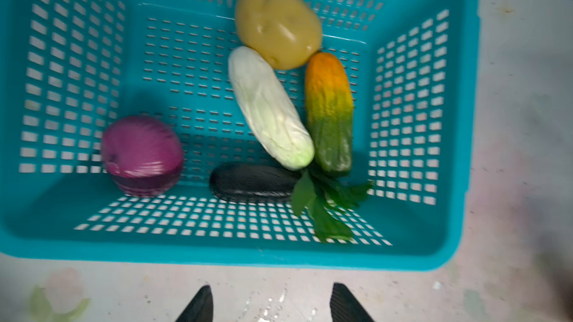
In image terms, to be aligned with the gripper, the teal basket located at 204,259 must travel to the right.
Given the location of the teal basket located at 204,259, the move that brings the yellow potato located at 278,24 there in camera terms is 54 millimetres left, 186 millimetres down and 52 millimetres back.
